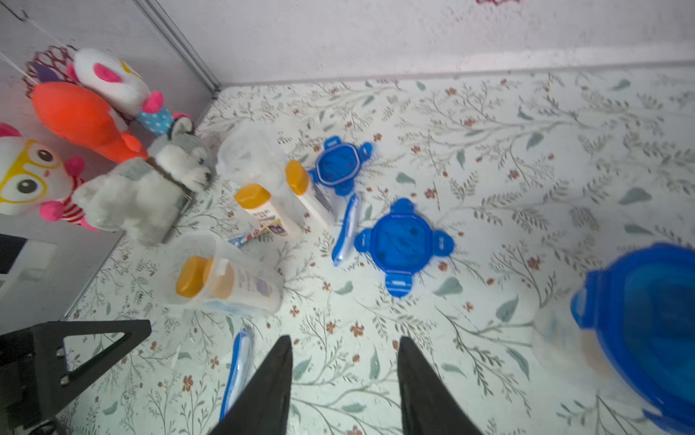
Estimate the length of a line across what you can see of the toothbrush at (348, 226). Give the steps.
Real size ≈ 10.6 cm
Endpoints: (336, 266), (358, 196)
Size in the image = √((358 - 336)² + (266 - 196)²) = 73 px
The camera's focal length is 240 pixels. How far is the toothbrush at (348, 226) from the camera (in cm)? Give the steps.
Distance = focal length × real size / size in the image = 240 × 10.6 / 73 = 34.8 cm
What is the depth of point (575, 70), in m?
0.374
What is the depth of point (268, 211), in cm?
32.1
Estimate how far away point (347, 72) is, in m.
0.560
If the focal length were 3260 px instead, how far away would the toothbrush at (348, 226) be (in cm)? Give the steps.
Distance = focal length × real size / size in the image = 3260 × 10.6 / 73 = 473.4 cm
